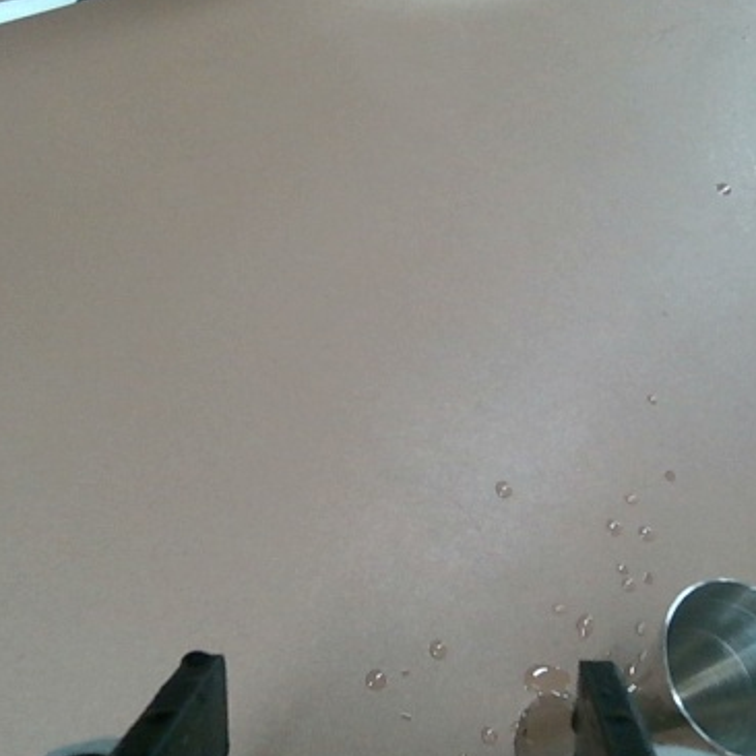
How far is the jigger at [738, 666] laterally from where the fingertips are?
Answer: Right: 91 mm.
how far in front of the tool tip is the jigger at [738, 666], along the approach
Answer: About 59 mm.
